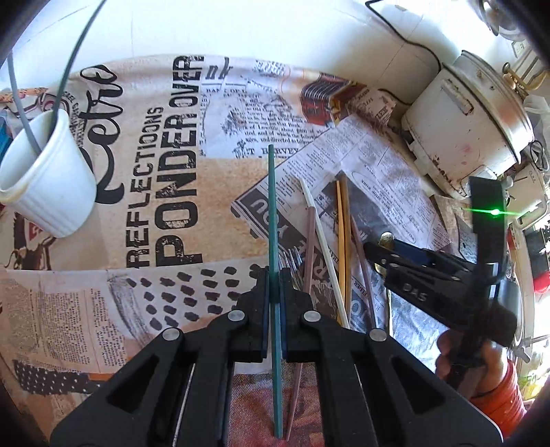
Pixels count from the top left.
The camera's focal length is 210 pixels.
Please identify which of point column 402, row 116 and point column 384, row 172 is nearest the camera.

point column 384, row 172

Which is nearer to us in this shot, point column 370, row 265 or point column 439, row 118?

point column 370, row 265

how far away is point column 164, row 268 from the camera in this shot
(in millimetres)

155

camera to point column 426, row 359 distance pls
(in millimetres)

183

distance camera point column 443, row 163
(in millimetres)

285

